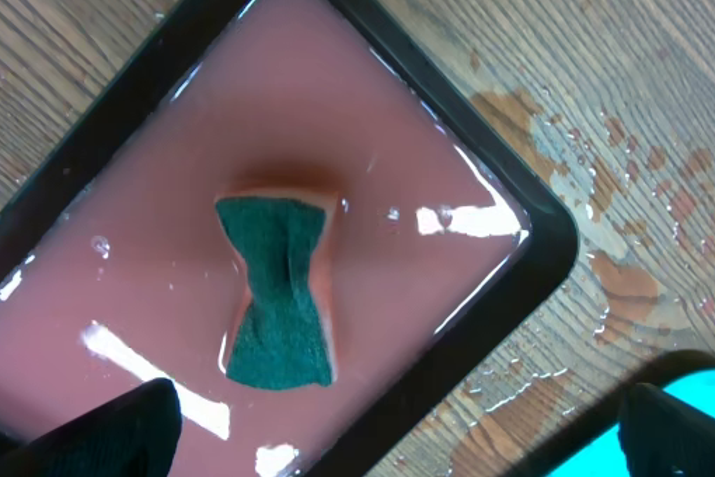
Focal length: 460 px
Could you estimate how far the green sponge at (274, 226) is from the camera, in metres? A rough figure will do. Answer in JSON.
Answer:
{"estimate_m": 0.19}
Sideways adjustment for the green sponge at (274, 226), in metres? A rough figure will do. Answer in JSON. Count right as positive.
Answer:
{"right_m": -0.05}
